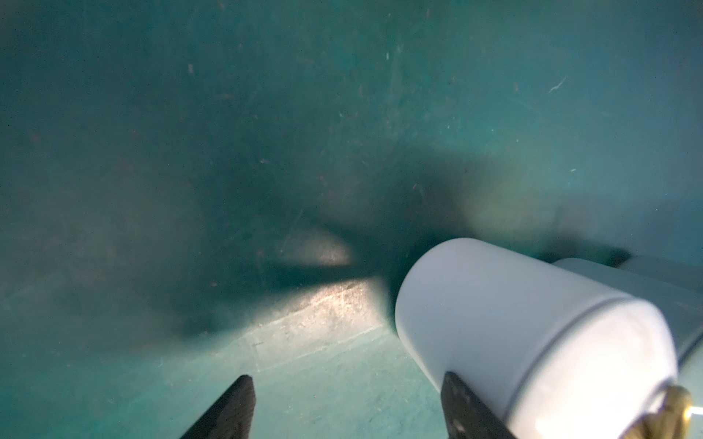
[request] How far do you reckon the white floor canister at pixel <514, 322> is from pixel <497, 218>?
[reply] about 9.0 cm
[request] closer one? the white floor canister at pixel <514, 322> / pixel <557, 219>
[reply] the white floor canister at pixel <514, 322>
[request] What's the distance between pixel <81, 283> and pixel <525, 419>?
[reply] about 15.9 cm
[request] What's the as-the-crow-flies distance from pixel <208, 333> to pixel <557, 219>?
[reply] about 22.2 cm
[request] How far away from the viewer does pixel <128, 23> sit?
[reply] about 7.9 cm
